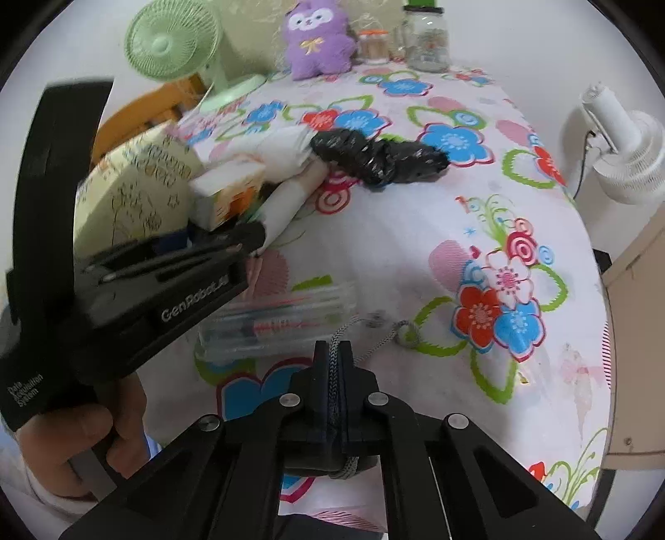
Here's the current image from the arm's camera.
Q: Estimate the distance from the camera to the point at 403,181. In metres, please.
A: roughly 0.190 metres
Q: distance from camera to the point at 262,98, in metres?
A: roughly 0.372 metres
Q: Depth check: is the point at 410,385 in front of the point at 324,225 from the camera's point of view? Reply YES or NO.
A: YES
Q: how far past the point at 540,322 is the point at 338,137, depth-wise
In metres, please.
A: roughly 0.057 metres
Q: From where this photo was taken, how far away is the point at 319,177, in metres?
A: roughly 0.194 metres
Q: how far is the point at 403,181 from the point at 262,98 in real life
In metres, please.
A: roughly 0.369 metres
